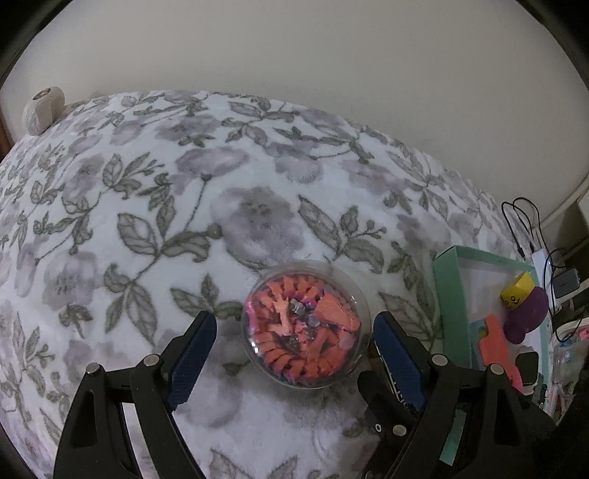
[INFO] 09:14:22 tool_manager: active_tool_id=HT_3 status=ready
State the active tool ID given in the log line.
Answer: The ID is HT_3.
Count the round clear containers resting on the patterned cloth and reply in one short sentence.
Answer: There is one round clear container on the cloth.
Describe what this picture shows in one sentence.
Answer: A dark gripper with blue pads reaches toward a clear round container of reddish-orange pieces on a floral-patterned cloth, with a green box of colorful items at the right.
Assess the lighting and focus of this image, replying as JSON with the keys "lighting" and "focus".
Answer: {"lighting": "soft and fairly even", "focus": "mostly sharp"}
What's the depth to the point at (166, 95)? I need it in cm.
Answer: 23.4 centimetres
